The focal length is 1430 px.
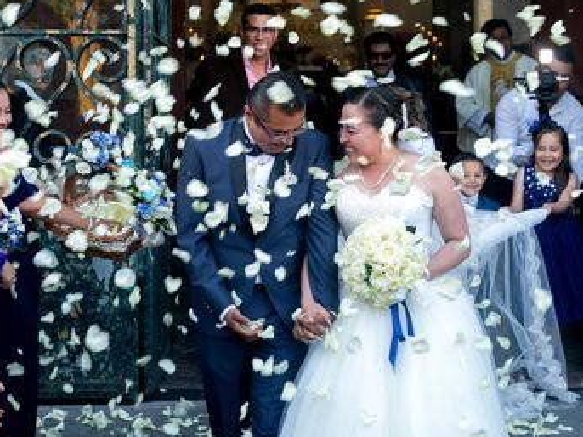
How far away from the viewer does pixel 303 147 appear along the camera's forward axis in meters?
6.02

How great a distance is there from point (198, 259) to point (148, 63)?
1877mm

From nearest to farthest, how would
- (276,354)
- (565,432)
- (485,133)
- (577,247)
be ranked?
(276,354) < (565,432) < (577,247) < (485,133)

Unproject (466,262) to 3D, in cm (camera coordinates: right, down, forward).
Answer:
(82, 21, 672)

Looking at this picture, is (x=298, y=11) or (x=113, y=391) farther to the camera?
(x=113, y=391)

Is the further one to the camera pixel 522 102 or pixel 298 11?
pixel 522 102

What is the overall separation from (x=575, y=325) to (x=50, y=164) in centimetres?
438

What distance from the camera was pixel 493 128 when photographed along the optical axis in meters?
10.2

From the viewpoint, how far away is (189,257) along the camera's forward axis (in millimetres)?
5997

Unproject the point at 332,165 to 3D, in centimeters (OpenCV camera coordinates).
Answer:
(18, -23, 620)

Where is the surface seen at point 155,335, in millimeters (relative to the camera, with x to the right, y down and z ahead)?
(-736, 635, 7779)

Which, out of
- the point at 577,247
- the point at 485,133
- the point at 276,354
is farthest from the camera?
the point at 485,133

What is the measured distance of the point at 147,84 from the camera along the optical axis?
753 centimetres

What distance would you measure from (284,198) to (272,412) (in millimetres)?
896

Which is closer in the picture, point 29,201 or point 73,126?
point 29,201

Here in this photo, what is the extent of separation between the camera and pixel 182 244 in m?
6.02

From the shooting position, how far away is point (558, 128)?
340 inches

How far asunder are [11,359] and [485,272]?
2843 millimetres

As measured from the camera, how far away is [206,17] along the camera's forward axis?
1372cm

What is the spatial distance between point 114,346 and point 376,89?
7.98 feet

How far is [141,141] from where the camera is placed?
24.9ft

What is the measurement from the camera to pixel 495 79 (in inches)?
415

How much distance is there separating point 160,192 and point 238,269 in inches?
22.9
